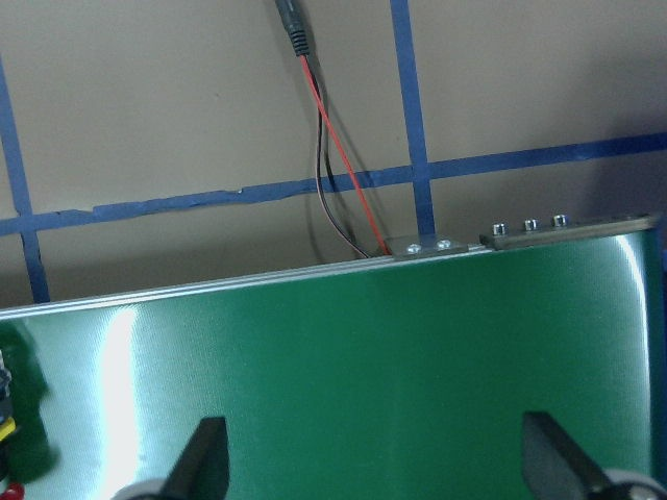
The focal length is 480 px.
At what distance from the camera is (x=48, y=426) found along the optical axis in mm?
231

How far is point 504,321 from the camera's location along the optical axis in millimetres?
227

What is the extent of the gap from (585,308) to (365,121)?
0.153 meters

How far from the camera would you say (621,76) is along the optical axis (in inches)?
11.00

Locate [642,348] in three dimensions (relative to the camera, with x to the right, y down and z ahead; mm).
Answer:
(144, 46, 226)

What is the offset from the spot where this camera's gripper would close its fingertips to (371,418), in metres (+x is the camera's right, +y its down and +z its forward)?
(0.005, 0.023, 0.071)

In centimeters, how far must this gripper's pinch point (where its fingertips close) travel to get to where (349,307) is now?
7.3

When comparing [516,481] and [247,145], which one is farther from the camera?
[247,145]

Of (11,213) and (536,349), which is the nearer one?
(536,349)

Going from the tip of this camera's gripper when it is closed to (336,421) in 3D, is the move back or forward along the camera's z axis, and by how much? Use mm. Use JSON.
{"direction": "forward", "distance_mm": 71}

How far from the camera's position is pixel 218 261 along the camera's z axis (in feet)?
0.962

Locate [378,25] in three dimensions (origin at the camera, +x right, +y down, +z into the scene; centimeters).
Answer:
(2.5, -12.8, 27.6)

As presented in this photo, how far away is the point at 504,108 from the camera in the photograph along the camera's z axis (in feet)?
0.925

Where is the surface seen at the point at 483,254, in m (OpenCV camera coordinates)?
(0.067, 0.002, 0.221)

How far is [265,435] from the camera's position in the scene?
232mm

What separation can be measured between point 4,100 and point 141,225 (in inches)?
4.18

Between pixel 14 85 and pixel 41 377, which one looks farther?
pixel 14 85

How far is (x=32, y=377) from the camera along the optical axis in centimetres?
22.9

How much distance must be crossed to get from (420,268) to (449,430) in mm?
80

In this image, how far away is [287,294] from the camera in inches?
8.85

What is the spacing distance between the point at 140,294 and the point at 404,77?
18.6 cm

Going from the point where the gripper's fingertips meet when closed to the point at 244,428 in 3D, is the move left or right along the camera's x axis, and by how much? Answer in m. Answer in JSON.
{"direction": "left", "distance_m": 0.055}

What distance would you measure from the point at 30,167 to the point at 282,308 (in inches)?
7.23

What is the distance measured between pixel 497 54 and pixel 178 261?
22.3 centimetres

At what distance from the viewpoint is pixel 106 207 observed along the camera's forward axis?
0.289 metres
